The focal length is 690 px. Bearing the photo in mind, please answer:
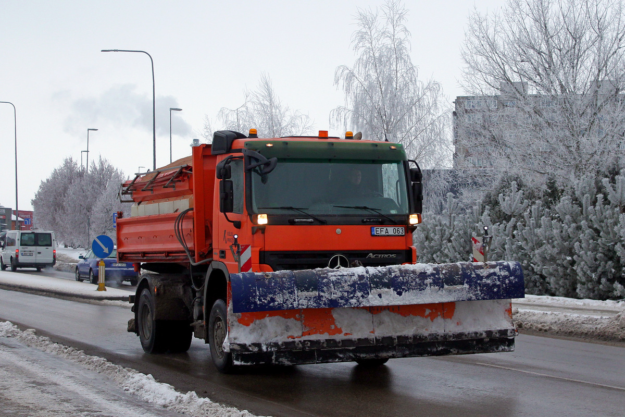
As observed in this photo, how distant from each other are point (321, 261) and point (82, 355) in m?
3.78

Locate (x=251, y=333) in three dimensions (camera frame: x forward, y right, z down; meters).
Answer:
(6.70, -0.59, 1.20)

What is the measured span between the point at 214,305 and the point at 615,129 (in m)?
14.7

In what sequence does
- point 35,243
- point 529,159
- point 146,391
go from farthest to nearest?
point 35,243 → point 529,159 → point 146,391

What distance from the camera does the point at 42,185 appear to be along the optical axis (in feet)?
245

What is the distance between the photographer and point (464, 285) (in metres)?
6.91

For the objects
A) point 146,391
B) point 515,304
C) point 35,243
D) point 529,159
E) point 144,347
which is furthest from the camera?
point 35,243

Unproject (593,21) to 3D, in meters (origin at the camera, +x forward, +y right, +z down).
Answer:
(20.28, 8.21, -5.47)

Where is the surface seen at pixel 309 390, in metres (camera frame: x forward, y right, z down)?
(6.95, -0.03, 1.82)

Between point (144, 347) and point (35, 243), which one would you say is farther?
point (35, 243)

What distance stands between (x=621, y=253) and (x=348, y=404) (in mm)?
9631

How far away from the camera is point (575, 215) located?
51.0ft

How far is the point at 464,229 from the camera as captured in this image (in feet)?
63.6

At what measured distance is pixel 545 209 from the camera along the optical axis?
16.3 m

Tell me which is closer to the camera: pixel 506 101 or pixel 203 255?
pixel 203 255

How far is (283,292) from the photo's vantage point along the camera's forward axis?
21.3 feet

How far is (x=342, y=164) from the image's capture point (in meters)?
7.62

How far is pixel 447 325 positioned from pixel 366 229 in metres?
1.29

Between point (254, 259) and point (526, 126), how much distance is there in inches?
591

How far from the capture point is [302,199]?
7.30 meters

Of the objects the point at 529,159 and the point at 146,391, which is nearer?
the point at 146,391

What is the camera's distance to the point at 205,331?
8094 millimetres

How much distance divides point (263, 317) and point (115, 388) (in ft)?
5.92
